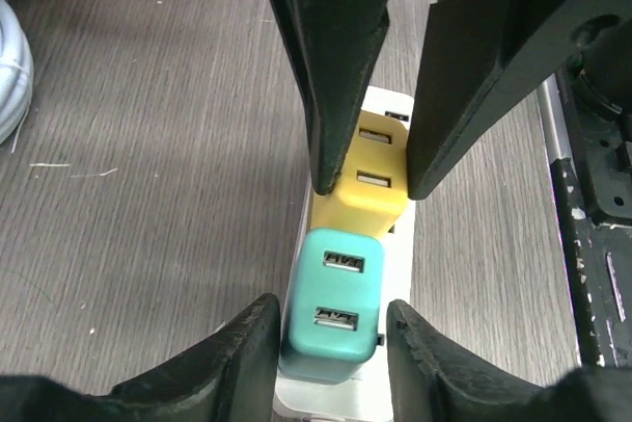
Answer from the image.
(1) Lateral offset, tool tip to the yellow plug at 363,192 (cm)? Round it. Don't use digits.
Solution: one centimetre right
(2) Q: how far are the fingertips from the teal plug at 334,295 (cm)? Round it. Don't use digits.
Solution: two centimetres
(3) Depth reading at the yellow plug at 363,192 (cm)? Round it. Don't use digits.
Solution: fifteen centimetres
